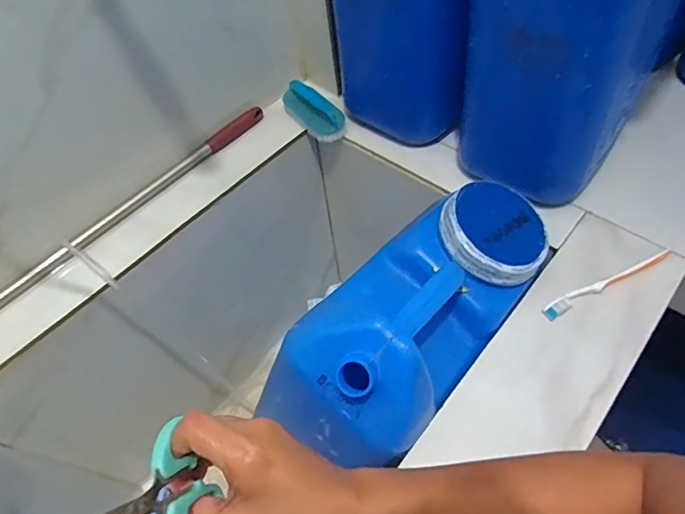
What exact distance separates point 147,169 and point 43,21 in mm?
208

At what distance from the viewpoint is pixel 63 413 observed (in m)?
0.734

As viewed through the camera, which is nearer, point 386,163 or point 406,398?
point 406,398

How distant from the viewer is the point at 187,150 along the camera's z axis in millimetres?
722

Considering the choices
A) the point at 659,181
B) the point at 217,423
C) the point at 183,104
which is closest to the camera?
the point at 217,423

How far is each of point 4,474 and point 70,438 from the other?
0.147 m

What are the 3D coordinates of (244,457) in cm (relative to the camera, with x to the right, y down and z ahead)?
(-5.4, 11.2, 29.1)

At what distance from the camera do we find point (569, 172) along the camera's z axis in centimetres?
59.8

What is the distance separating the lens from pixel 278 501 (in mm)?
295

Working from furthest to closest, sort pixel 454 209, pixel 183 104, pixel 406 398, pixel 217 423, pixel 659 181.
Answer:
pixel 659 181 → pixel 183 104 → pixel 454 209 → pixel 406 398 → pixel 217 423

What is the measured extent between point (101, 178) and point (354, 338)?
38.8cm

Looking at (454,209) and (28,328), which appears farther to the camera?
(28,328)

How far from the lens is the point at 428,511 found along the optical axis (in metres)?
0.316

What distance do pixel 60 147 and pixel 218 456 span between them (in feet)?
1.486

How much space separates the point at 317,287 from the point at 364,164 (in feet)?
1.057

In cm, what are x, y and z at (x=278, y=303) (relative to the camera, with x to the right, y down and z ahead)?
(-11.6, 8.5, 95.6)

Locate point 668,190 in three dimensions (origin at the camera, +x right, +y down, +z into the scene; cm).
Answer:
(58.9, -12.1, 89.8)

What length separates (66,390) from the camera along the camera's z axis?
745 millimetres

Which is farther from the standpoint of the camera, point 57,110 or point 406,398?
point 57,110

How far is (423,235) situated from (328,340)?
171 millimetres

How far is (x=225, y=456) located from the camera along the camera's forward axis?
0.952ft

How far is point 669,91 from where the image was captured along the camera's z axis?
0.757 m

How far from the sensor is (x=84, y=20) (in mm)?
541
